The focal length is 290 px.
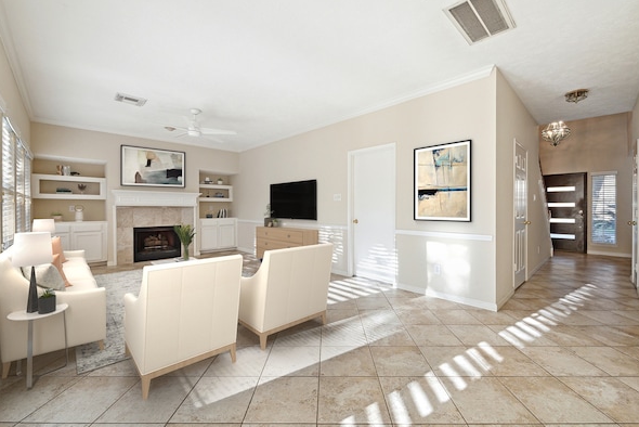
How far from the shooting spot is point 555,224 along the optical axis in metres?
7.76

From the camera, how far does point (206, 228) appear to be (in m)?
7.47

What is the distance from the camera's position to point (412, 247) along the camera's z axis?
413cm

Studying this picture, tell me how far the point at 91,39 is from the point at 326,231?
404 centimetres

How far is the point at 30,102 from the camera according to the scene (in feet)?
14.6

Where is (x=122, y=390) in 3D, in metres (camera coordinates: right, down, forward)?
(-1.32, 1.19, 2.01)

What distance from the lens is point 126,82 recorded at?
12.3ft

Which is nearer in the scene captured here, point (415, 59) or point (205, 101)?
point (415, 59)

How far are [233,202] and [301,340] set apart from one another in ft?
20.1

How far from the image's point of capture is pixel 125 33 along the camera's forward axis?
265cm

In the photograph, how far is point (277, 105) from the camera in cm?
453

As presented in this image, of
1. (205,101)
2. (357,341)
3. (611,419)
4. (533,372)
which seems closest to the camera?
(611,419)

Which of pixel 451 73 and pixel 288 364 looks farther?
pixel 451 73

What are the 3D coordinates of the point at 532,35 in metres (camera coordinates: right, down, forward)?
(1.98, -1.66, 2.63)

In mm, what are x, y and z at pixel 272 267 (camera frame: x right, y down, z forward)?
(-398, 453, 2483)

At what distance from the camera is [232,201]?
819 cm

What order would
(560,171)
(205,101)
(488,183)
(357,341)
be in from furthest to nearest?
(560,171) > (205,101) > (488,183) > (357,341)

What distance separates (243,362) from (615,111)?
6.60m

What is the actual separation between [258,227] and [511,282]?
16.0 ft

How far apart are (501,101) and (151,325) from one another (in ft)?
13.8

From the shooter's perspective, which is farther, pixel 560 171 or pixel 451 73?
pixel 560 171

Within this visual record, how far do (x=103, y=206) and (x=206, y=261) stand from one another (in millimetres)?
5656

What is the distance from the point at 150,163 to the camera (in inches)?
256
